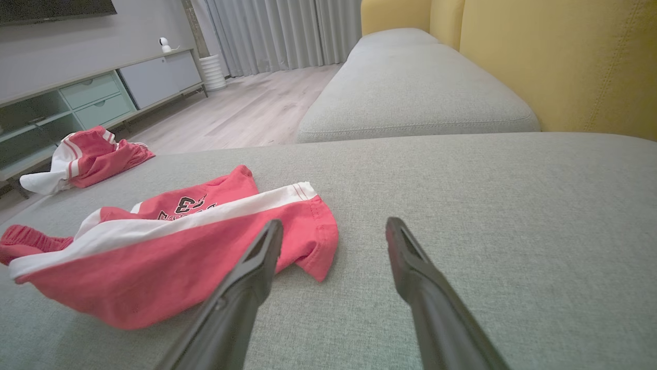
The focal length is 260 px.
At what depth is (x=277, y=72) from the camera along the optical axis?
143.29 inches

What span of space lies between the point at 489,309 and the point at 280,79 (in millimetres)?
3379

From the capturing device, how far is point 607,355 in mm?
128

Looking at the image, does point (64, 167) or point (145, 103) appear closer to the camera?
point (64, 167)

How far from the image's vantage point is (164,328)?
7.31 inches

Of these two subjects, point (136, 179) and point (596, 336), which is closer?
point (596, 336)

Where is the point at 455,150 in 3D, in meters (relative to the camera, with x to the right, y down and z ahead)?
(0.169, -0.045, 0.344)

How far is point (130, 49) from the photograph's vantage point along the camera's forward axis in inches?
94.17

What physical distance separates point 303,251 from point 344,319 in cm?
5.7

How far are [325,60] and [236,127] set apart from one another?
2193mm

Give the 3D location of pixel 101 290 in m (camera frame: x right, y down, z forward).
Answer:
(-0.148, 0.068, 0.158)

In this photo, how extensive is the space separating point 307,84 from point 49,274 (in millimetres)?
2753

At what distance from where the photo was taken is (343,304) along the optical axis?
0.586 feet

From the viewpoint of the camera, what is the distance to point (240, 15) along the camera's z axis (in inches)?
136.05

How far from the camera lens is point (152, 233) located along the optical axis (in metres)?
0.179

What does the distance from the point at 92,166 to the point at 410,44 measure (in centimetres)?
149.9

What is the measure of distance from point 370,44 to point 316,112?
1.224 metres

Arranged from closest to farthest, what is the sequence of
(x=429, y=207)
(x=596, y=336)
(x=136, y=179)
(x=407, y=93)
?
1. (x=596, y=336)
2. (x=429, y=207)
3. (x=136, y=179)
4. (x=407, y=93)

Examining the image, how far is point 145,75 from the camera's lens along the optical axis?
217.0cm

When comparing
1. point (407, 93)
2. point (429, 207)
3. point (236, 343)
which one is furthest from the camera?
point (407, 93)

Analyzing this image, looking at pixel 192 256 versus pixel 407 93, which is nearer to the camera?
pixel 192 256

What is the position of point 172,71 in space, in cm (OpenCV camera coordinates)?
(-145.1, -105.8, 245.1)

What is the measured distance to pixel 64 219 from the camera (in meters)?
0.350
